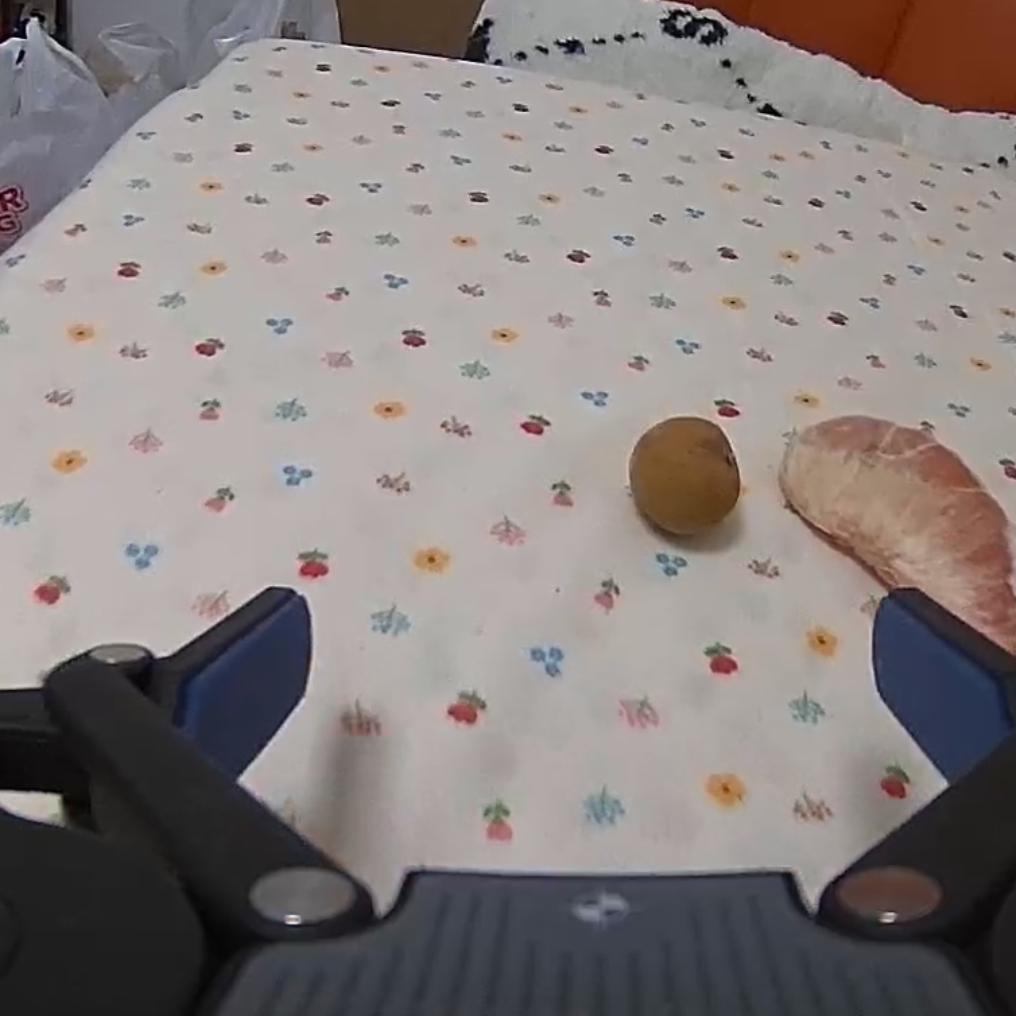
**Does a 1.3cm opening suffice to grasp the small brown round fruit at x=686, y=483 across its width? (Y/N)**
N

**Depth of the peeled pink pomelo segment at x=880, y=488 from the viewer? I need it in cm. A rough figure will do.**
24cm

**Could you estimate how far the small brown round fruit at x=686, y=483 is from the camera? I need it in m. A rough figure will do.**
0.22m

